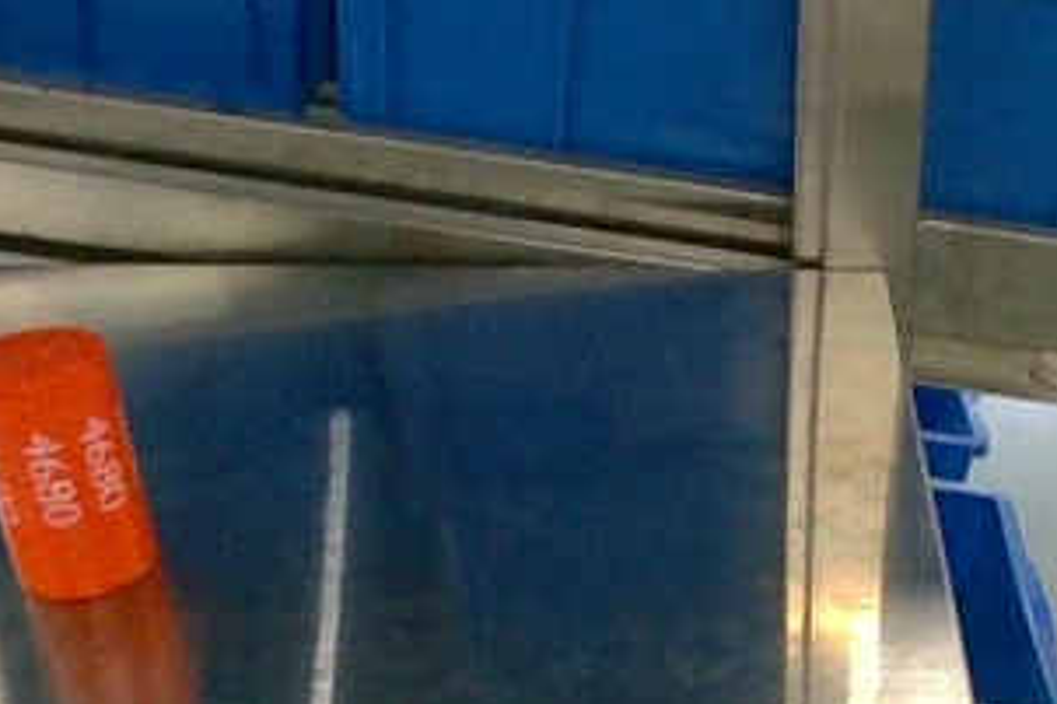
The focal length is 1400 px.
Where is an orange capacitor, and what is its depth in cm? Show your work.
Location: (43, 404)
Edge pixels: (24, 334), (98, 594)
Apparent span = sqrt((98 - 24)^2 + (594 - 334)^2) = 270 px
Actual span: about 9.1 cm
Depth = focal length * actual span / apparent span = 1400 * 9.1 / 270 = 47.2 cm
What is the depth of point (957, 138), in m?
0.795
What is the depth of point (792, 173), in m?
0.801
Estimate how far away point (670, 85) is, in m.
0.785
